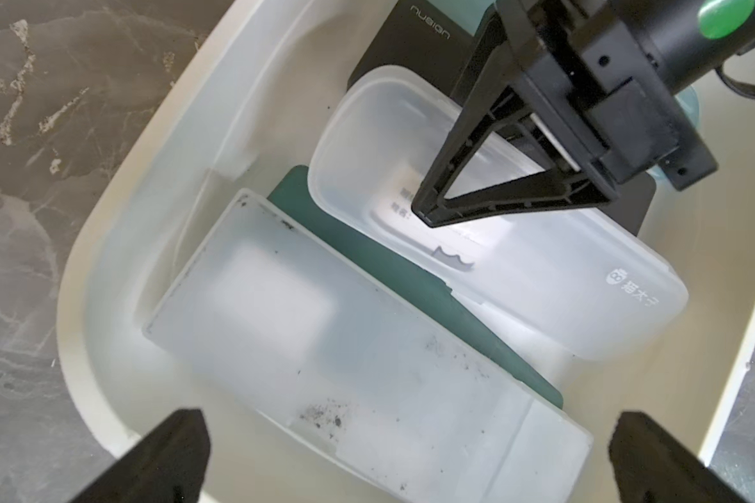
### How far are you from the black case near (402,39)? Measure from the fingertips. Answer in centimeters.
19.8 cm

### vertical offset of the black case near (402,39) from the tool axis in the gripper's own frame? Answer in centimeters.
Up: 5.0 cm

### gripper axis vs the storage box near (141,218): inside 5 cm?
Nope

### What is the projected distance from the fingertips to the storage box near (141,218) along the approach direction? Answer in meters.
0.084 m

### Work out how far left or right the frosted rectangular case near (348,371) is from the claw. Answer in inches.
Left: 0.9 in

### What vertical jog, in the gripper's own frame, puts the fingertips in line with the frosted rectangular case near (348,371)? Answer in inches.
Down: 2.6 in

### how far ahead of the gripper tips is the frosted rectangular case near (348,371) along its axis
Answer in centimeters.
7.7 cm

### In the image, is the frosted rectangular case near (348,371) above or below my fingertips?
Above

